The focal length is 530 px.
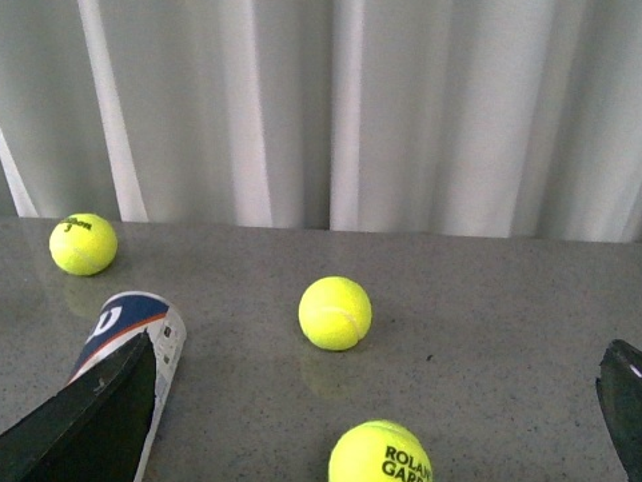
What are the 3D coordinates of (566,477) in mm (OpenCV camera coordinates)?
(180, 173, 388)

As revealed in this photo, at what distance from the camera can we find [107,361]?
0.291ft

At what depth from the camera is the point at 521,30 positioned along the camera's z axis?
0.55m

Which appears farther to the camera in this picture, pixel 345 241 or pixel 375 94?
pixel 345 241

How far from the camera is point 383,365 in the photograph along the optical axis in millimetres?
487

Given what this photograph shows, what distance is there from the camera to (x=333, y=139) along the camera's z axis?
644 mm

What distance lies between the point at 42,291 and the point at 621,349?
2.002 ft

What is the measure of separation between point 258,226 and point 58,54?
31.7 centimetres

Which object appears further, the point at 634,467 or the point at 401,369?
the point at 401,369

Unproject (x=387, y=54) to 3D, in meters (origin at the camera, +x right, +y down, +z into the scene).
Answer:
(0.073, -0.204, 0.575)

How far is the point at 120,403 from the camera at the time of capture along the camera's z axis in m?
0.09

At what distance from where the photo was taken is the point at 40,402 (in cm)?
44.9

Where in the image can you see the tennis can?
(140, 323)

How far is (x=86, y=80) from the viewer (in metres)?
0.63

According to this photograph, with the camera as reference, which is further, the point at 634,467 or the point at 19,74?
the point at 19,74

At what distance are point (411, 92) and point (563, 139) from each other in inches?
8.17

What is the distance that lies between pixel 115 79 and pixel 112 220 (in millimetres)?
223

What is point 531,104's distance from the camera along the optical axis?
0.59m
